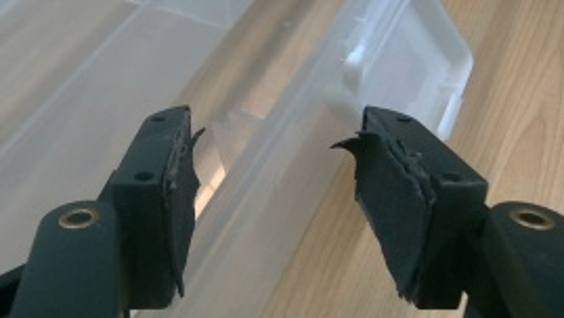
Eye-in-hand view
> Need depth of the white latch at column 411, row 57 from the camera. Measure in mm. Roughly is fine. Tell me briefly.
Roughly 165 mm from the viewpoint.
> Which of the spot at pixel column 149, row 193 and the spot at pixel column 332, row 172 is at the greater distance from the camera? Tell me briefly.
The more distant is the spot at pixel column 332, row 172.
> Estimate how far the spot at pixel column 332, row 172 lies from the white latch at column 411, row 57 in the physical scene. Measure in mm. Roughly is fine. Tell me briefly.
They're about 70 mm apart.
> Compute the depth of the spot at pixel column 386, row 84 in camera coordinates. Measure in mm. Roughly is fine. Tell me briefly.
151 mm, roughly.
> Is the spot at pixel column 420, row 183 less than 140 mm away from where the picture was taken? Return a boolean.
True
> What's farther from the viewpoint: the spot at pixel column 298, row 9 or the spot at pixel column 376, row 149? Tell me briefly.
Probably the spot at pixel column 298, row 9.
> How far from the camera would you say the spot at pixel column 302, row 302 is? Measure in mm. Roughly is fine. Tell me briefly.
188 mm from the camera.
